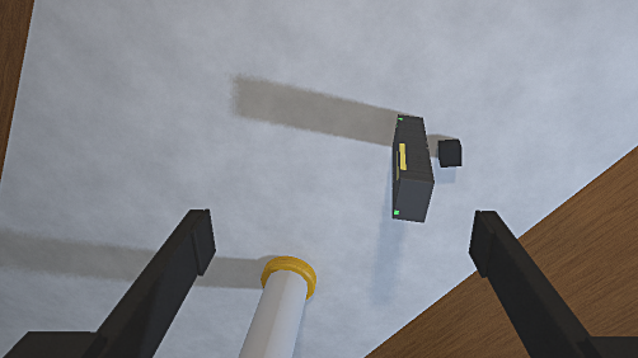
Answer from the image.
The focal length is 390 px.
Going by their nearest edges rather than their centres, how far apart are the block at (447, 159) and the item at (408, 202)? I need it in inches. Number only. 1.0
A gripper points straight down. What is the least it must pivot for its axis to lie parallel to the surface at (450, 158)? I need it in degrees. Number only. 90
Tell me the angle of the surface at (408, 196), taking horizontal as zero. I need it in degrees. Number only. 0
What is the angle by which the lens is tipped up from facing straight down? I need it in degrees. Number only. 32
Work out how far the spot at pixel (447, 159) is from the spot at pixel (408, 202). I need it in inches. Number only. 5.7
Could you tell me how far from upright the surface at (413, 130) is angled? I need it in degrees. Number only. 0
